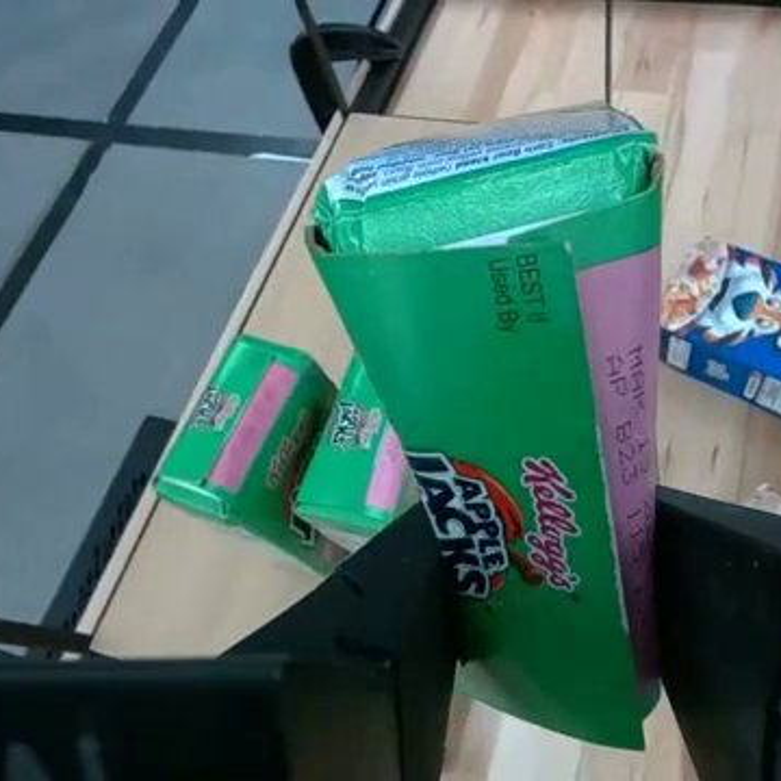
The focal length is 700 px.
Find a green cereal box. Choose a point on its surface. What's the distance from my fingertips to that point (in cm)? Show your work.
Where the fingertips would meet: pixel (541, 520), depth: about 11.0 cm
Green cereal box: pixel (241, 452), depth: about 27.7 cm
Forward = object depth - fingertip depth = 27.7 - 11.0 = 16.7 cm
Right of the fingertips: about -10.3 cm
Down from the fingertips: about 0.3 cm
Straight-line distance = sqrt(forward^2 + right^2 + down^2) = sqrt(16.7^2 + (-10.3)^2 + 0.3^2) = 19.6 cm
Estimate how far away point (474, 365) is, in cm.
7.7
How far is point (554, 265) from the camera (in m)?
0.07
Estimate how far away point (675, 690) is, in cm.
8.5
